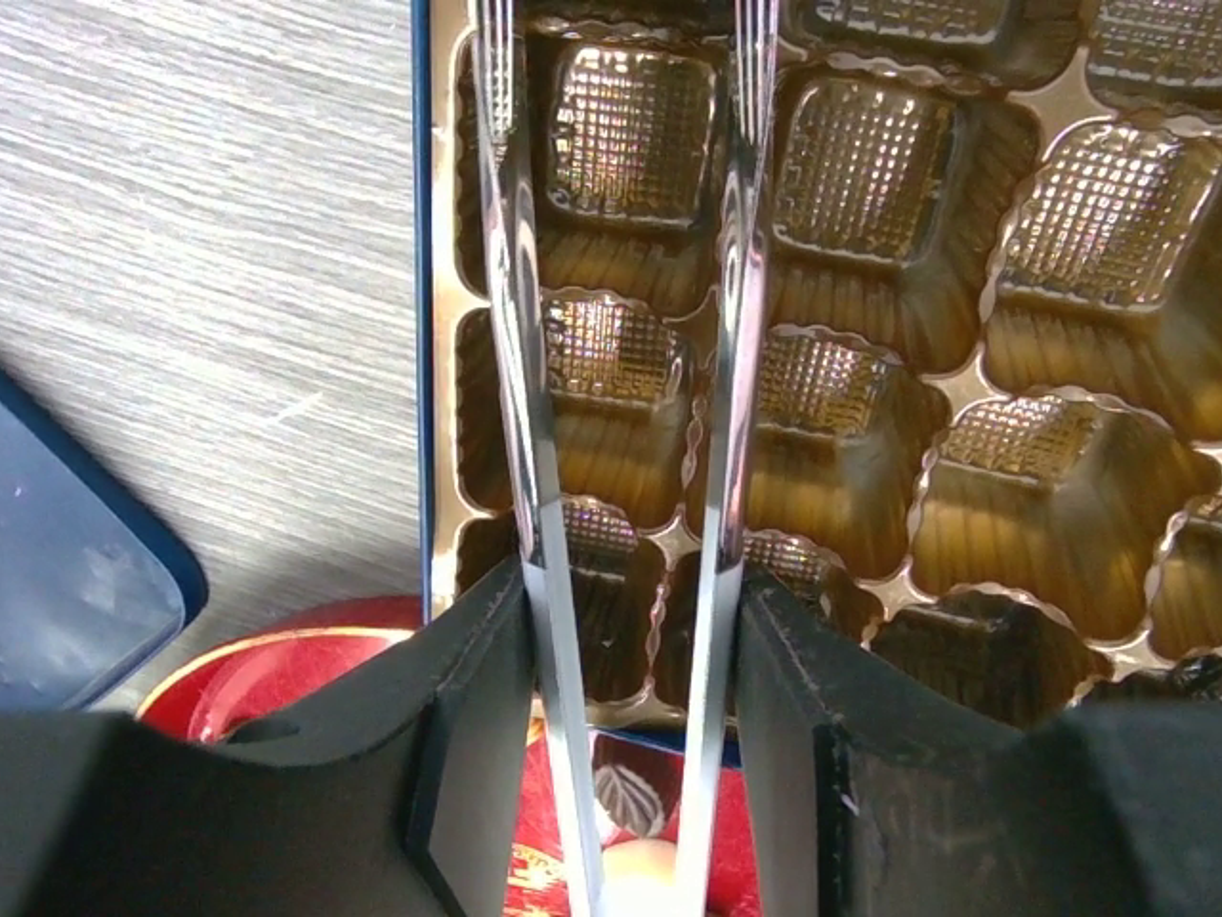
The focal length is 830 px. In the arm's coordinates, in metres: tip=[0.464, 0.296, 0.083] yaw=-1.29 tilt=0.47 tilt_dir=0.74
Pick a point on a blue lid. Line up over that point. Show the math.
Blue lid: at (23, 583)
Going straight down, the gripper lands at: (643, 538)
Error right in the image ≈ -0.241 m
Error up in the image ≈ -0.082 m
Image right, in the arm's axes = (cos(yaw), sin(yaw)) = (cos(-1.29), sin(-1.29)) = (0.277, -0.961)
Image up, in the arm's axes = (-sin(yaw), cos(yaw)) = (0.961, 0.277)
Move = error right × image right + error up × image up = -0.241 × (0.277, -0.961) + (-0.082) × (0.961, 0.277) = (-0.146, 0.209) m
New position = tip + move = (0.464, 0.296) + (-0.146, 0.209) = (0.318, 0.505) m
Length of the move = √((-0.146)² + 0.209²) = 0.255 m
Lined up before moving (within 0.02 m)? 0.255 ≥ 0.02, so no
